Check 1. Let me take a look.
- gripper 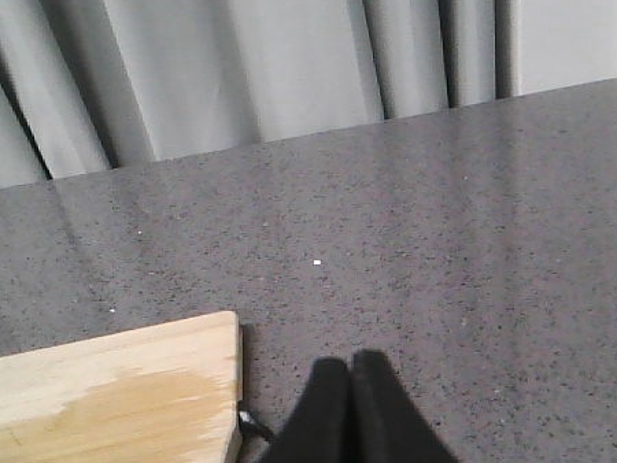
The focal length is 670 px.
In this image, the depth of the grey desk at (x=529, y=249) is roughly 46.9 centimetres.
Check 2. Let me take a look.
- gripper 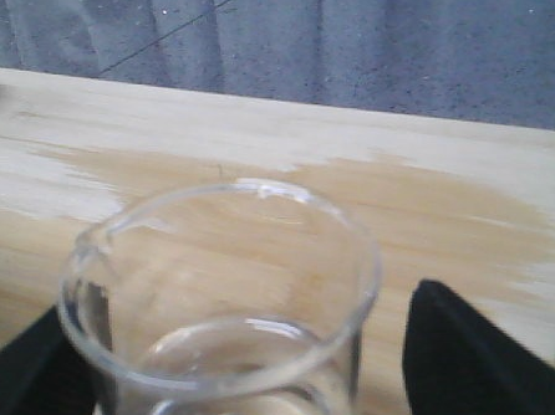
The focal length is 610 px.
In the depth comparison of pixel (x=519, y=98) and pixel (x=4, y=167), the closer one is pixel (x=4, y=167).
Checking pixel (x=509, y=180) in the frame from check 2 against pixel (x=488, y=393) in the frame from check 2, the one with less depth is pixel (x=488, y=393) in the frame from check 2.
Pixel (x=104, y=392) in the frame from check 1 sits 40.3 centimetres from the camera.
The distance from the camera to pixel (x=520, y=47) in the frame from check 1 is 67.4 centimetres.
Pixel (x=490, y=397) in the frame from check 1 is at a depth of 36.3 centimetres.
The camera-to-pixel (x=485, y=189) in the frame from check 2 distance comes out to 21.6 centimetres.
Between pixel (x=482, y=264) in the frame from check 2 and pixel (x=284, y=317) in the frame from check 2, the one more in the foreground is pixel (x=284, y=317) in the frame from check 2.
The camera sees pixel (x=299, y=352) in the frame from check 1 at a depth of 42.5 centimetres.
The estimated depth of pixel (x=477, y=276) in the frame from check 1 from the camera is 45.4 centimetres.
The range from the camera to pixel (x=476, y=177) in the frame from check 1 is 57.0 centimetres.
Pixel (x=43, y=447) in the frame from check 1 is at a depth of 37.6 centimetres.
